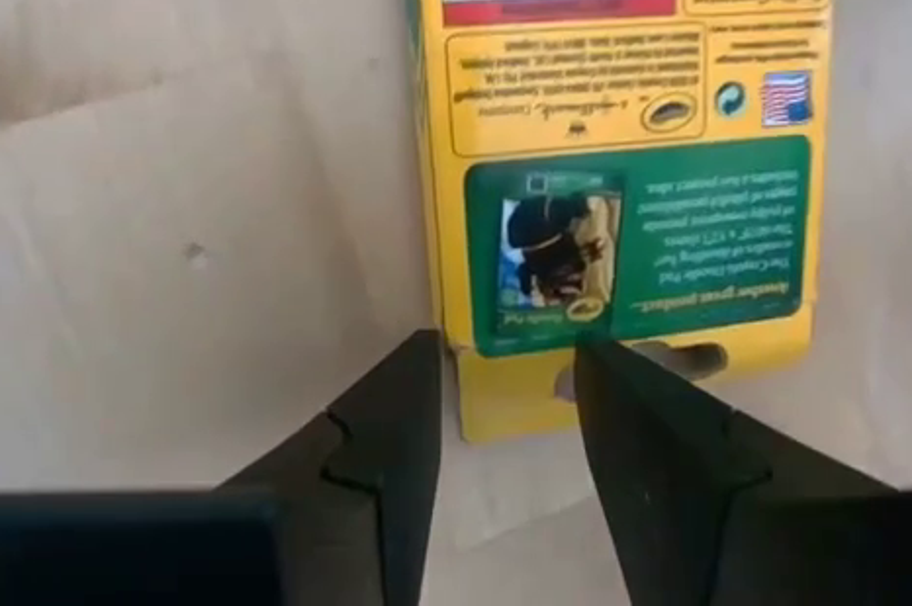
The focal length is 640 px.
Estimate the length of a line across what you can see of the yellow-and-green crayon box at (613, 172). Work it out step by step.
Real size ≈ 6.8 cm
Edge pixels: (423, 172), (822, 172)
Apparent size = 822 - 423 = 399 px
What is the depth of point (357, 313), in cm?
11.4
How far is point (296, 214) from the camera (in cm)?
11.0
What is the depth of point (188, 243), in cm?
10.8
